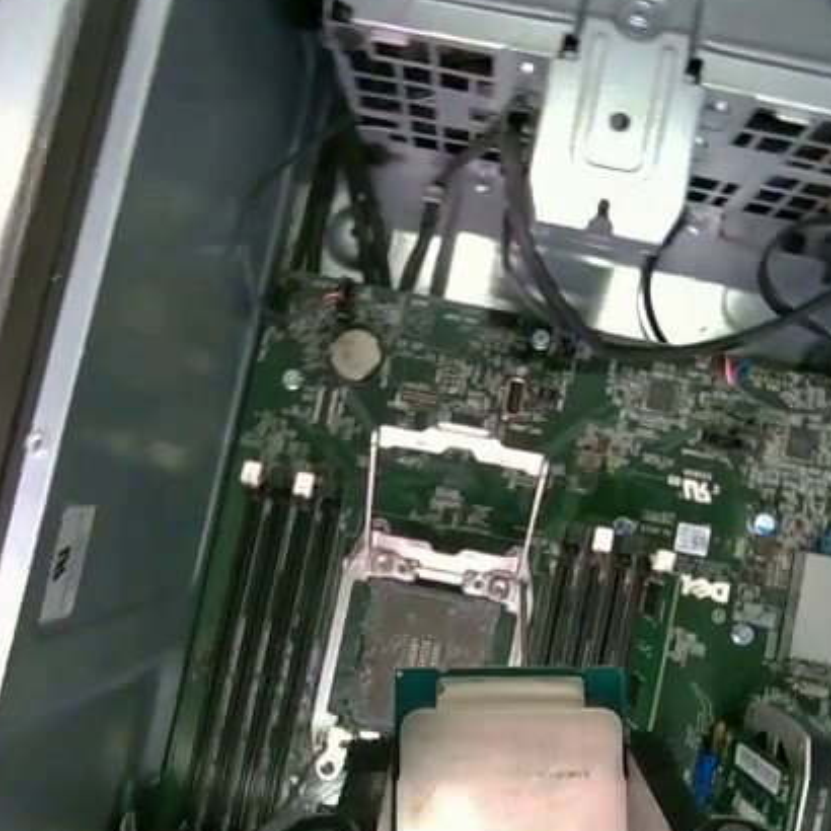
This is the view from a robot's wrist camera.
what move in the camera's directions, left/right, up/down and forward/back, gets the cpu cover at pixel <459, 436> to where the round coin battery at pixel <353, 353> is?
4.2 cm to the left, 3.3 cm up, 0.1 cm forward

In terms of width, is the round coin battery larger than 1 cm? Reply YES or NO.
YES

